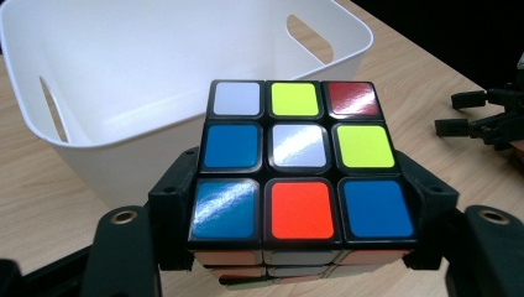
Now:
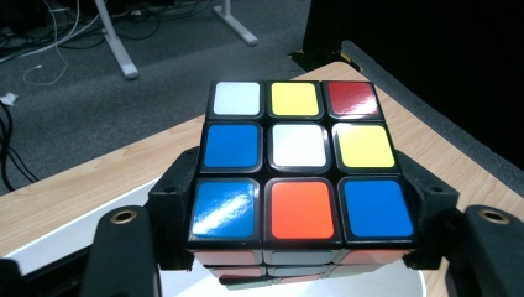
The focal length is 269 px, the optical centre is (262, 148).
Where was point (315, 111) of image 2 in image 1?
moved
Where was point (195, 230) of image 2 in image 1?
moved
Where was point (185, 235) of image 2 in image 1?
on the gripper
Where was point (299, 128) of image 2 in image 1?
moved
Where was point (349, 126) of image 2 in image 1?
moved
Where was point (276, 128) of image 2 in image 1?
moved
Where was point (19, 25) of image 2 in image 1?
out of view
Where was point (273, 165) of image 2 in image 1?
moved
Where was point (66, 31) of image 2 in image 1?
out of view
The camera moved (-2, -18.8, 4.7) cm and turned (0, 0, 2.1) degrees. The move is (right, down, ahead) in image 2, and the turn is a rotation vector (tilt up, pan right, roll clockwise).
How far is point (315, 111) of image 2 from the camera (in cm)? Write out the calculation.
In image 1: it moved, so can't triangulate
Depth ~ 9.1 cm
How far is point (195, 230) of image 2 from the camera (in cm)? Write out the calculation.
In image 1: it moved, so can't triangulate
Depth ~ 7.0 cm
